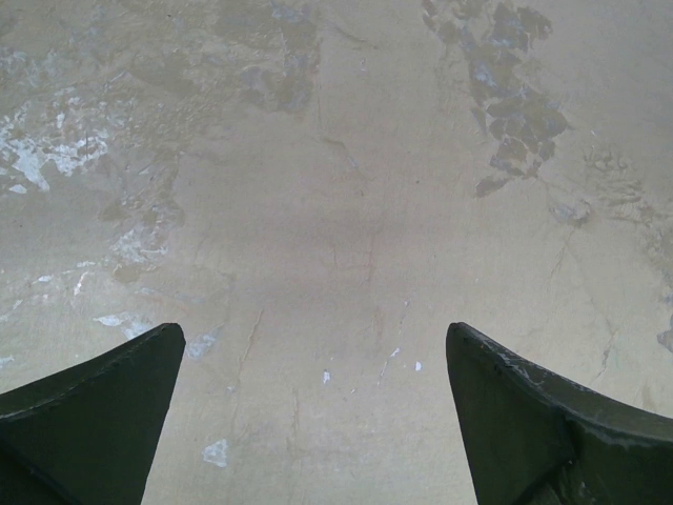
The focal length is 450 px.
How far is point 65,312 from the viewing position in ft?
0.857

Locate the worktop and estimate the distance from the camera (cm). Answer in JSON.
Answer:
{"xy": [306, 158], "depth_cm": 31.3}

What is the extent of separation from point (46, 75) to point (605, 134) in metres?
0.436

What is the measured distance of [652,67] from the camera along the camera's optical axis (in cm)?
43.0

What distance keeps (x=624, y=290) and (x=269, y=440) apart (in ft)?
1.104

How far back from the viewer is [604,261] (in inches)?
15.74

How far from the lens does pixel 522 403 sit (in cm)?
8.9

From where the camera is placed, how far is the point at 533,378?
0.316ft

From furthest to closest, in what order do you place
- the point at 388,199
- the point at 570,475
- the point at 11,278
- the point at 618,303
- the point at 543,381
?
the point at 618,303 > the point at 388,199 > the point at 11,278 > the point at 543,381 > the point at 570,475

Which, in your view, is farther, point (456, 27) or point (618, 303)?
point (618, 303)

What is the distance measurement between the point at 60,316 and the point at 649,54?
0.539 metres

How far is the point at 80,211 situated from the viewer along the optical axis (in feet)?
0.872

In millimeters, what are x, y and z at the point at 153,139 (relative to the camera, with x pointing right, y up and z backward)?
(-114, 70, -281)

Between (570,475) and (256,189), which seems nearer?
(570,475)

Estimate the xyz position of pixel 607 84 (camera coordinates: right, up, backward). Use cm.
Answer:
(24.6, 15.3, -40.9)

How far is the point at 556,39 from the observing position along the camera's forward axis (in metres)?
0.391

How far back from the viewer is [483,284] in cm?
35.7

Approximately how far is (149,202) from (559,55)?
14.11 inches
